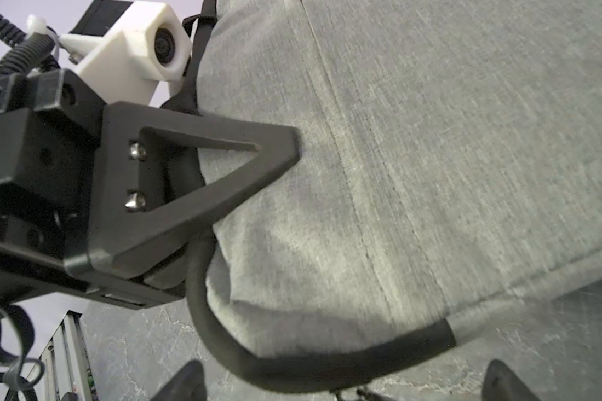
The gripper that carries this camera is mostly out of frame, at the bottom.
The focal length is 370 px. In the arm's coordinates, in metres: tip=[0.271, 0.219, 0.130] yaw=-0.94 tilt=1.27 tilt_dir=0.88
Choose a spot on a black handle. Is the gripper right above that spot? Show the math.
Black handle: at (324, 367)
Going straight down, the gripper lands at: (341, 387)
Error right in the image: about -0.004 m
Error up in the image: about 0.004 m
Image right, in the arm's axes = (cos(yaw), sin(yaw)) = (cos(-0.94), sin(-0.94)) = (0.590, -0.808)
Image up, in the arm's axes = (-sin(yaw), cos(yaw)) = (0.808, 0.590)
Move = error right * image right + error up * image up = -0.004 * (0.590, -0.808) + 0.004 * (0.808, 0.590) = (0.001, 0.006) m
Goal = tip + move = (0.271, 0.219) + (0.001, 0.006) = (0.272, 0.225) m
Distance to move = sqrt(0.001^2 + 0.006^2) = 0.006 m
Lined up (within 0.02 m)? 0.006 < 0.02, so yes
